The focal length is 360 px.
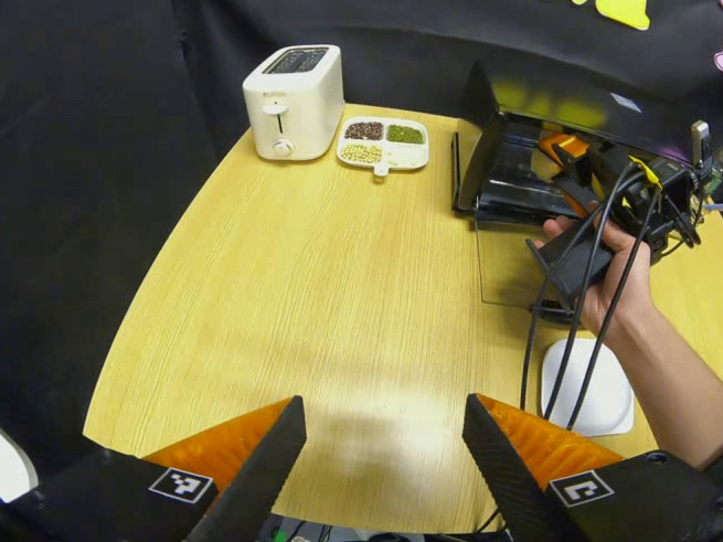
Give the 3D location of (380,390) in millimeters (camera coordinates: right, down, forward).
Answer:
(17, 136, 335)

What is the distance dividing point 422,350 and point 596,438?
24.2 centimetres

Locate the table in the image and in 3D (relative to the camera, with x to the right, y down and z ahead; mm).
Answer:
(332, 293), at (-33, 29, 399)

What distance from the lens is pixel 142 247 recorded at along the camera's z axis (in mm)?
738

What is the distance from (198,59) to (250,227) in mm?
519

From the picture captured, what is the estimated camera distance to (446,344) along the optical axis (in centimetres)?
36.7

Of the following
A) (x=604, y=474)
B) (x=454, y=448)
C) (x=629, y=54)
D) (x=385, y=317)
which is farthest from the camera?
(x=629, y=54)

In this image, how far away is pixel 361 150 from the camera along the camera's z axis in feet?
1.76

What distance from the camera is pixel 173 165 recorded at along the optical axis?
2.311 ft

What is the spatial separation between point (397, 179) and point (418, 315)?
25.4 cm

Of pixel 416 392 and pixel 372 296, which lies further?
pixel 372 296

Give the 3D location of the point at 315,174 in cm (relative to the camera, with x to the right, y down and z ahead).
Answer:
(-7.3, -16.5, 51.7)

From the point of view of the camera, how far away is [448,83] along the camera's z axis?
633 mm

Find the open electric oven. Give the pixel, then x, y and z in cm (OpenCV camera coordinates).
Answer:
(509, 166), at (20.2, -16.4, 43.5)

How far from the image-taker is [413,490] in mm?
271

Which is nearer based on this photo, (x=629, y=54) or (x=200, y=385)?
(x=200, y=385)

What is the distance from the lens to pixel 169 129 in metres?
0.64

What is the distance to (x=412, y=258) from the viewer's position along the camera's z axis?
17.07 inches

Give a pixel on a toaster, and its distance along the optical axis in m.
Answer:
[291, 102], 0.425 m

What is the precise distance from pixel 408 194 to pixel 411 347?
260mm
